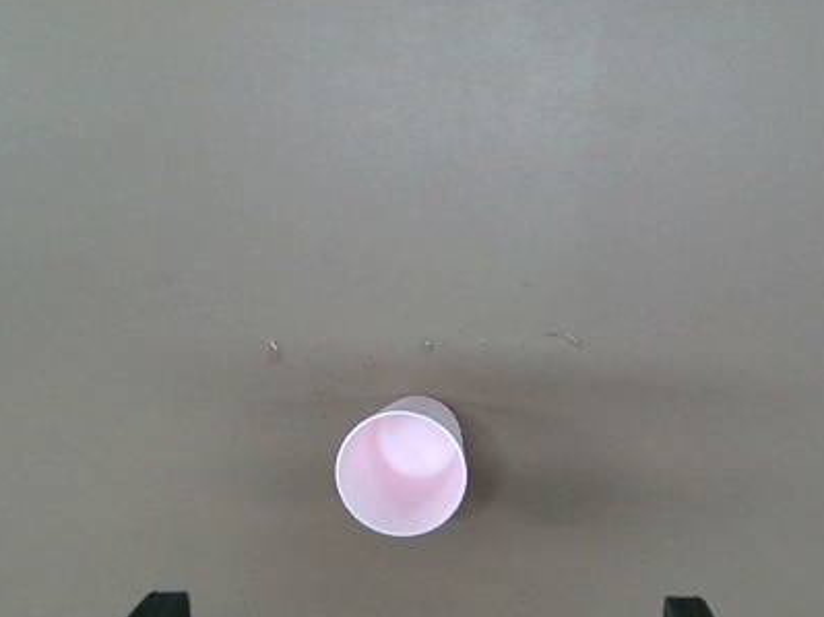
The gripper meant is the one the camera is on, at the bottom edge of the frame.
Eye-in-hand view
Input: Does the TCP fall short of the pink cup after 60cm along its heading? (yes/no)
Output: No
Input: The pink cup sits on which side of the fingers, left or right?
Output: Left
